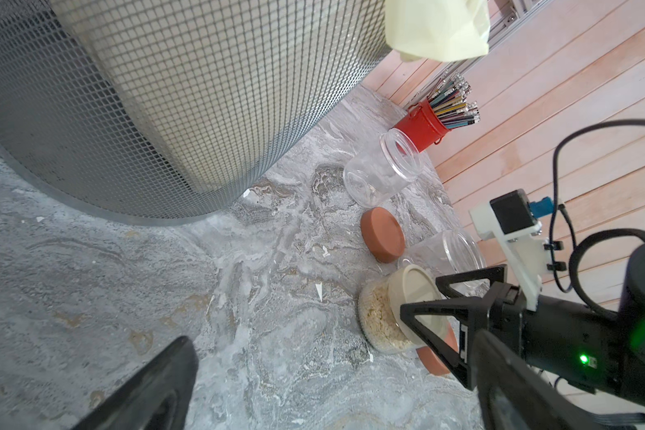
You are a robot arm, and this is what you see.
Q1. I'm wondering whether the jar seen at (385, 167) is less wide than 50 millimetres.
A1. no

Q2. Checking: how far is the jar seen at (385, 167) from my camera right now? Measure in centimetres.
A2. about 38.1 centimetres

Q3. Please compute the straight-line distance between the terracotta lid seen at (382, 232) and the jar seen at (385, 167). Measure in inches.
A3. about 3.6 inches

